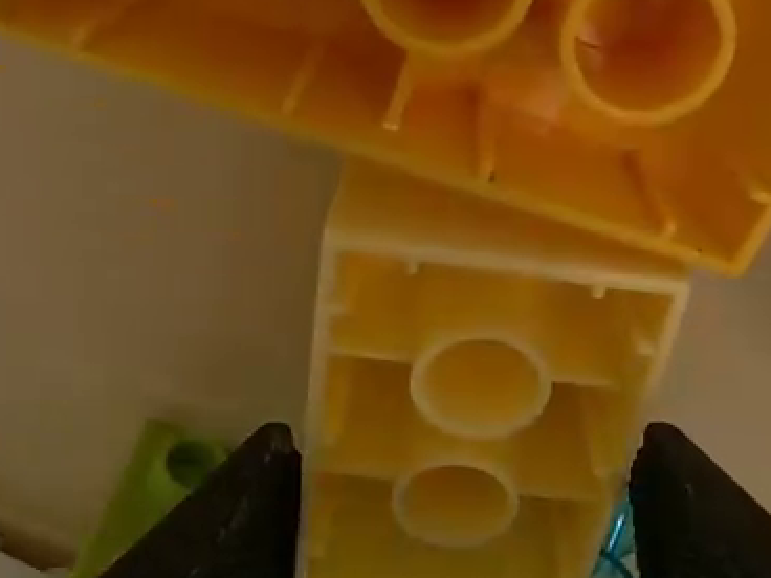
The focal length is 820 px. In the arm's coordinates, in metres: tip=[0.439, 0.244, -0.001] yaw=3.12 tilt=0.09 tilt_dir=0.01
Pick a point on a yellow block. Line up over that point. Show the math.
Yellow block: at (476, 440)
Spot straight below the gripper: (464, 470)
Error right in the picture ≈ 0.002 m
Error up in the picture ≈ 0.012 m
Picture right, in the arm's axes = (cos(yaw), sin(yaw)) = (cos(3.12), sin(3.12)) = (-1.000, 0.022)
Picture up, in the arm's axes = (-sin(yaw), cos(yaw)) = (-0.022, -1.000)
Move = error right * picture right + error up * picture up = 0.002 * (-1.000, 0.022) + 0.012 * (-0.022, -1.000) = (-0.002, -0.012) m
Target = tip + move = (0.439, 0.244) + (-0.002, -0.012) = (0.437, 0.232) m
Length of the move = sqrt((-0.002)^2 + (-0.012)^2) = 0.012 m
Lined up to begin with (within 0.02 m)? 0.012 < 0.02, so yes
